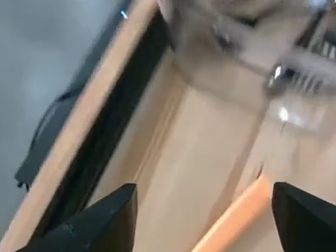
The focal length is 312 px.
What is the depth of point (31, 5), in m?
1.330
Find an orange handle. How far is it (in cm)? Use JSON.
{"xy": [217, 242], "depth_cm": 22.5}
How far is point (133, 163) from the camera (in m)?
0.239
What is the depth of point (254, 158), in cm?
24.0
